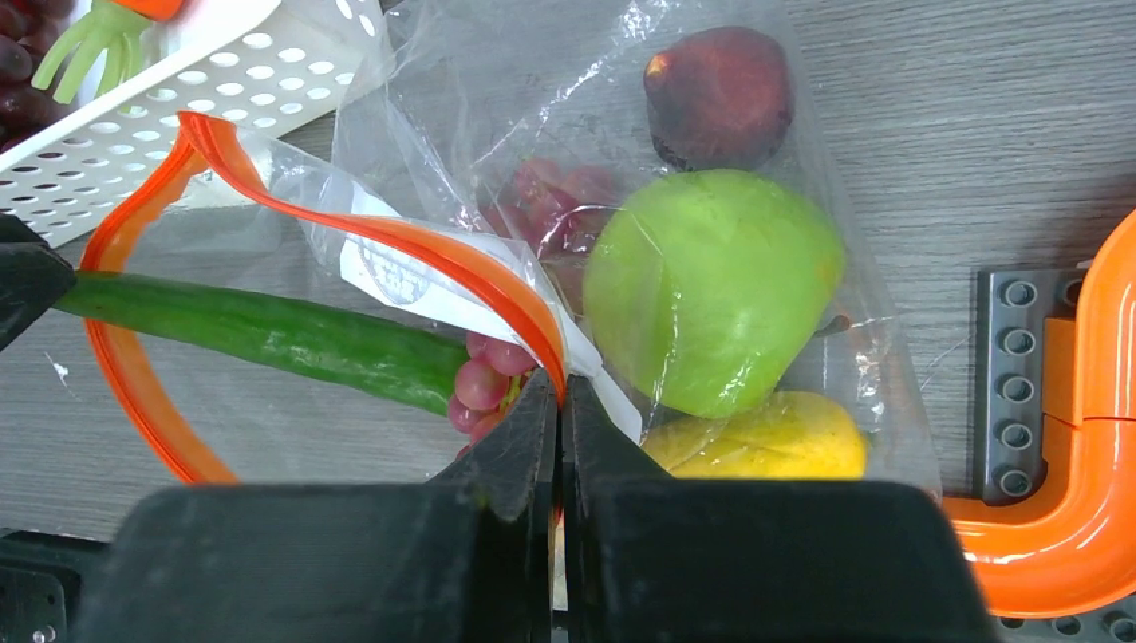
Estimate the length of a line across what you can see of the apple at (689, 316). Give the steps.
Physical size ≈ 7.1 cm
Opposite edges: (647, 394), (764, 178)
Size in the image = √((764 - 647)² + (394 - 178)²) = 246 px
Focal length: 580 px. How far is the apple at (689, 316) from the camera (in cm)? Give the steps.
Depth = focal length · physical size / size in the image = 580 · 7.1 / 246 = 16.7 cm
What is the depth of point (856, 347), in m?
0.212
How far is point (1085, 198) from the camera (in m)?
0.193
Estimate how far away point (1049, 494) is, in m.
0.184
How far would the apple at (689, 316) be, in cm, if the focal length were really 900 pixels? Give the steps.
Depth = focal length · physical size / size in the image = 900 · 7.1 / 246 = 26.0 cm
